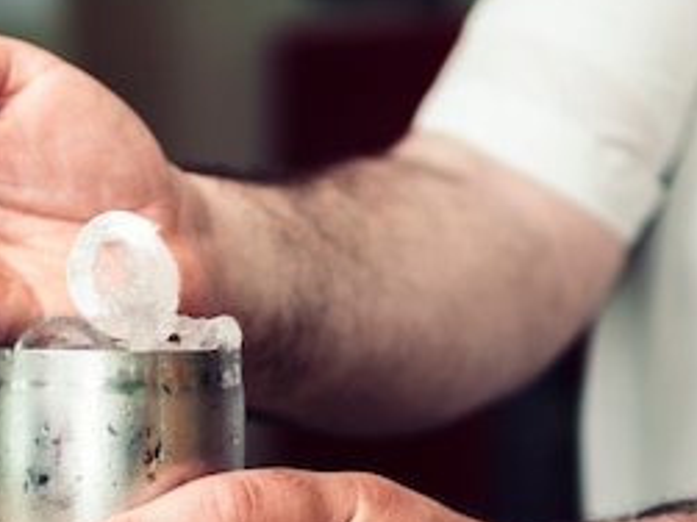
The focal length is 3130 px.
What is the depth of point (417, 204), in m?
1.246
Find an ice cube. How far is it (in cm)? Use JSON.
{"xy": [123, 279], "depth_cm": 87.0}
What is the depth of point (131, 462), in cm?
84.5
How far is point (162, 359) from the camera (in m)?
0.847
